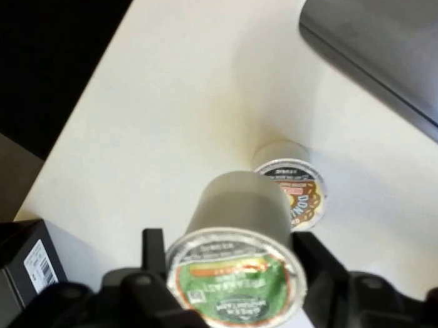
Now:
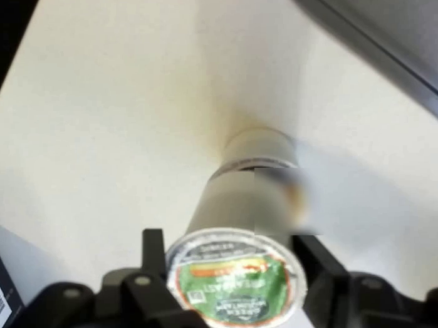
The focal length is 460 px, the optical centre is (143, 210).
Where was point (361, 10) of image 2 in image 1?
[359, 50]
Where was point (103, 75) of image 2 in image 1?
[157, 101]
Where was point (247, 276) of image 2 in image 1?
moved
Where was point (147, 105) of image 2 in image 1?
[191, 124]
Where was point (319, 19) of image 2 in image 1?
[327, 57]
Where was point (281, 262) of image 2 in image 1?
moved
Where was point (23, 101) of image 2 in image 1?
[90, 123]
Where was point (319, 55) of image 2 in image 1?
[328, 84]
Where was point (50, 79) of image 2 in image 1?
[113, 105]
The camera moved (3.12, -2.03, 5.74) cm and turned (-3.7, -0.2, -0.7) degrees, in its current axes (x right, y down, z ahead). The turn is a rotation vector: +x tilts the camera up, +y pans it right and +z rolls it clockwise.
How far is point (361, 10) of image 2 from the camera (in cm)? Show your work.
In image 1: (359, 50)
Lens distortion: small
Corrected for the turn = (359, 50) rotated by (3.7, 0.2, 0.7) degrees = (369, 18)
Parallax in x = 369 - 361 = 8 px, too small to triangulate
Estimated depth ~ 19.2 cm
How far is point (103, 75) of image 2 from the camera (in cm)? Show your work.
In image 1: (157, 101)
Lens distortion: small
Corrected for the turn = (157, 101) rotated by (3.7, 0.2, 0.7) degrees = (160, 69)
Parallax in x = 160 - 103 = 57 px
Pixels from centre = 160 - 143 = 17 px
Depth = (focal length * move right - pixels from centre * move ahead) / parallax = (460 * 3.12 - 17 * 5.74) / 57 = (1435.2 - 97.58) / 57 = 1337.62 / 57 = 23.5 cm
